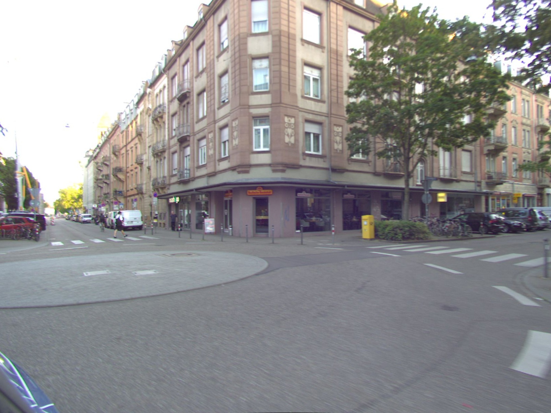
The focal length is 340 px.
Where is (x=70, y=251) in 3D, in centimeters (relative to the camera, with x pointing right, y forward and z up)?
(-903, 1558, -192)

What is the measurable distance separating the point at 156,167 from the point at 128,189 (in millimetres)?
16471

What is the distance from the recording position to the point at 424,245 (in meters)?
15.9

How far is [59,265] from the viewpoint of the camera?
9.37m

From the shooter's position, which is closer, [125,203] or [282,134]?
[282,134]

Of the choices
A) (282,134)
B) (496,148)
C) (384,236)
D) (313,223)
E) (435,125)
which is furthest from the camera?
(496,148)

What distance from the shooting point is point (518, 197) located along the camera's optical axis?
37.4m

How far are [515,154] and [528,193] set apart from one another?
475 centimetres

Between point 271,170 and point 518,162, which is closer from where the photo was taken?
point 271,170

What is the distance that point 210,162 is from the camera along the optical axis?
80.5 feet

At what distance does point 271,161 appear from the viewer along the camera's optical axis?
20421mm

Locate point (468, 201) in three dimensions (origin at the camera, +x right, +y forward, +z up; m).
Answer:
(18.49, 32.12, 0.47)

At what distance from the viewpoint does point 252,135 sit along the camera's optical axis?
823 inches

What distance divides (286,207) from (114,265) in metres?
12.3

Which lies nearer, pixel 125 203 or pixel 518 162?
pixel 518 162

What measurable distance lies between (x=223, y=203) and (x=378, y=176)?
11397 millimetres

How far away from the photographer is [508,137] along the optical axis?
119ft

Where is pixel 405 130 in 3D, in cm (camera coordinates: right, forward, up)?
(820, 2127, 466)

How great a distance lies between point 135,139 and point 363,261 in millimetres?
43627

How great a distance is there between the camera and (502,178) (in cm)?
3341

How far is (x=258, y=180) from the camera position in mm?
20584

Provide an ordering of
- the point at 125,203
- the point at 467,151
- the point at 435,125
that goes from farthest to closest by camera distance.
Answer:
the point at 125,203 → the point at 467,151 → the point at 435,125

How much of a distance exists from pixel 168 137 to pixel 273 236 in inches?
744
